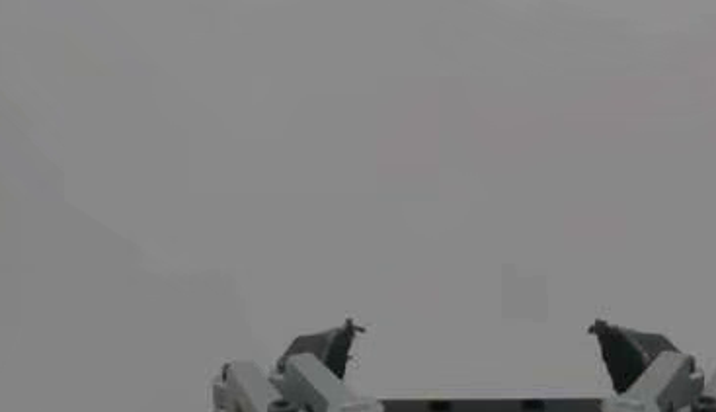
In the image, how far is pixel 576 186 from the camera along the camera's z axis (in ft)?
2.057

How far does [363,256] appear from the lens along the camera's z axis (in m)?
0.667

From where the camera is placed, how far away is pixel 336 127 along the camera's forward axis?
0.669m

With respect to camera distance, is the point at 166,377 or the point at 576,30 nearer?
the point at 576,30

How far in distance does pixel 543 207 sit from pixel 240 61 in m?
0.346

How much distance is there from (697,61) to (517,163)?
208 millimetres

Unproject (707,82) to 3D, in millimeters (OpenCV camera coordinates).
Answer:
(351, -123, 601)

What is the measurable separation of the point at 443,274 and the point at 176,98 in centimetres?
33.2

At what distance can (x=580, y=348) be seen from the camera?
62.8 cm

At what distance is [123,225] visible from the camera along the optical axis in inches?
27.88

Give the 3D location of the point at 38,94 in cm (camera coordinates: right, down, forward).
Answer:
(-33.3, -11.8, 71.8)

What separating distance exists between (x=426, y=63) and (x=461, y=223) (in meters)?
0.167

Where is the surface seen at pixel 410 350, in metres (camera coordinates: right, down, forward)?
(0.056, 0.147, 0.659)

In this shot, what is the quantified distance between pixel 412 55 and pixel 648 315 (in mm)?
355

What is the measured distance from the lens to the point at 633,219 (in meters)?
0.617

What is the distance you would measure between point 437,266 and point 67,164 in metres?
0.404

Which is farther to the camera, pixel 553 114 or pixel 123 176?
pixel 123 176

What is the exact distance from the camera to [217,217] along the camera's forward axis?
2.270 feet

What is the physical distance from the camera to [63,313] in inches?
28.39

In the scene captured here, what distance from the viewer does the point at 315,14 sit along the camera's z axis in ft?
2.193
